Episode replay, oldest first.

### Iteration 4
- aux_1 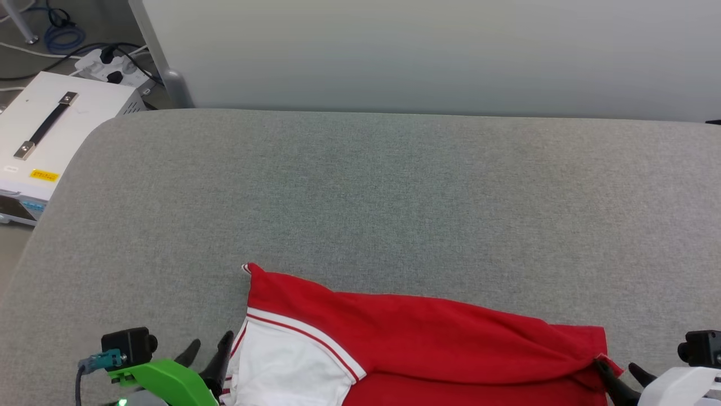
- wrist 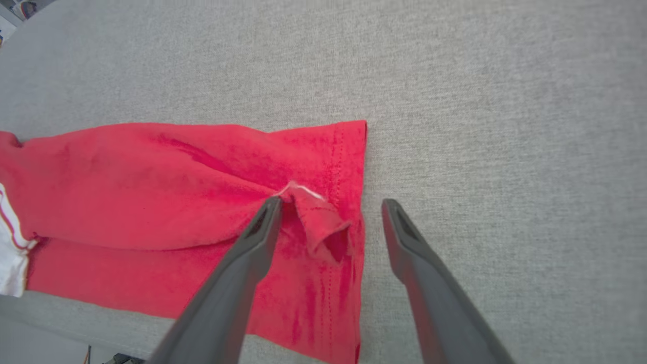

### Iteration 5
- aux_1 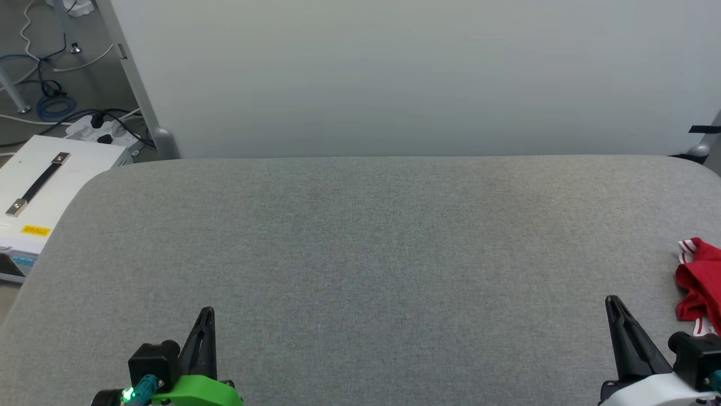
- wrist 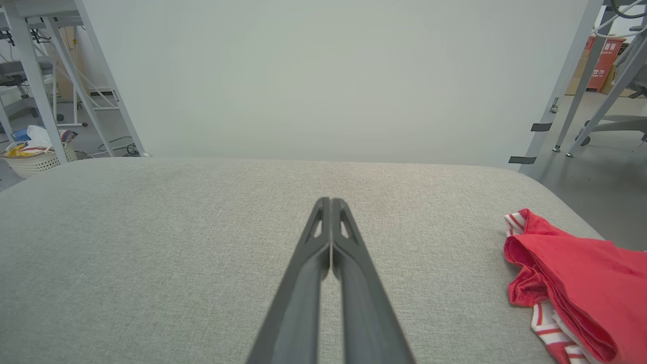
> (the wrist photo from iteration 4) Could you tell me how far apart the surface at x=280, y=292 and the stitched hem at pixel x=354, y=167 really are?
About 8.2 centimetres, straight-line.
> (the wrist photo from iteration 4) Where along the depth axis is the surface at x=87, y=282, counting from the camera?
The depth is 17.8 centimetres.
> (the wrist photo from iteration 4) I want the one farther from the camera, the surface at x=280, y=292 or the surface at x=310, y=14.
The surface at x=310, y=14 sits farther back.
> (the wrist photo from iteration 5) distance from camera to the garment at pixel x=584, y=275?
Maybe 23.7 centimetres.
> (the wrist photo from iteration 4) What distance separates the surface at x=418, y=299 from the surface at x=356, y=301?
~6.7 centimetres
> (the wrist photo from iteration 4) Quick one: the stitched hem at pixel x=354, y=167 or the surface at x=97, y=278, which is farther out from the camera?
The surface at x=97, y=278, I'd say.
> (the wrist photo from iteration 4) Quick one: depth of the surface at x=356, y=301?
Roughly 13.0 centimetres from the viewpoint.
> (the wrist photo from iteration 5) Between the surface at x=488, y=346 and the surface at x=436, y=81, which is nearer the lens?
The surface at x=488, y=346 is closer.
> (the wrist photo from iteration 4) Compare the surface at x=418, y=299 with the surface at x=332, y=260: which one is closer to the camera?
It's the surface at x=418, y=299.
